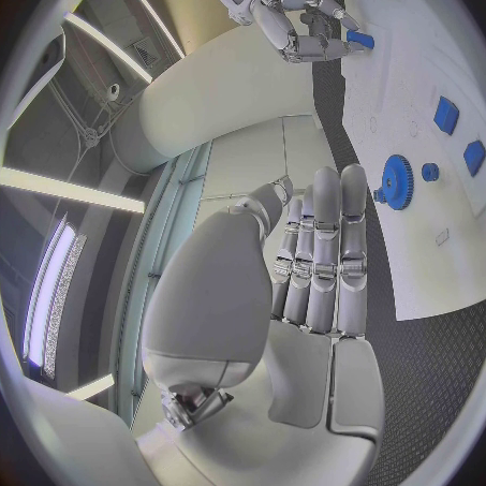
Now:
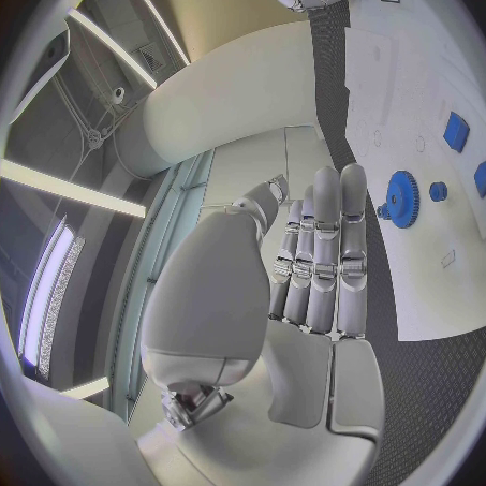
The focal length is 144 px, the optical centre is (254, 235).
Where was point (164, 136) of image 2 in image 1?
[161, 131]
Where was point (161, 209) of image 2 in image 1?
[160, 204]
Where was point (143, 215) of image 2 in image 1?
[142, 210]
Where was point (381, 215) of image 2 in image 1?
[377, 198]
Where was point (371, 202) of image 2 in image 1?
[368, 187]
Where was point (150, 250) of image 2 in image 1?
[150, 245]
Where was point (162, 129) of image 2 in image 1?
[159, 123]
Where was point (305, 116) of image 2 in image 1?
[303, 105]
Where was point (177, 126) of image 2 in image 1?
[174, 119]
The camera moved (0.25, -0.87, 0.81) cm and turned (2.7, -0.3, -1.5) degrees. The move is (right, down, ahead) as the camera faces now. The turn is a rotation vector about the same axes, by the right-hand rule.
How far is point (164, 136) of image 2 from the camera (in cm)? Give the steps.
Same point in image 1: (161, 131)
Lens distortion: too large to triangulate
Estimated depth ≈ 119.3 cm
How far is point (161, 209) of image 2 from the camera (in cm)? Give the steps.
Same point in image 1: (160, 204)
Lens distortion: too large to triangulate
Estimated depth ≈ 152.0 cm
